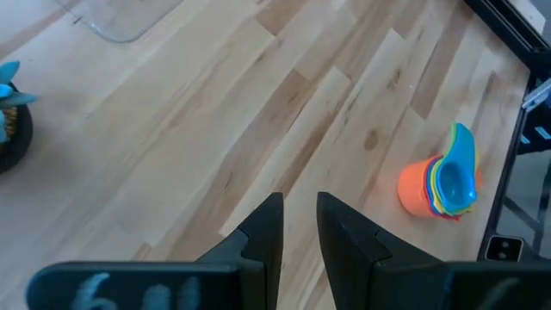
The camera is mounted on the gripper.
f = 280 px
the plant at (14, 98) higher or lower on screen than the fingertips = higher
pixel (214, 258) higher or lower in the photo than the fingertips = lower
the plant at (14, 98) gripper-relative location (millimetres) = 193 to the left, 28 up, 97 forward
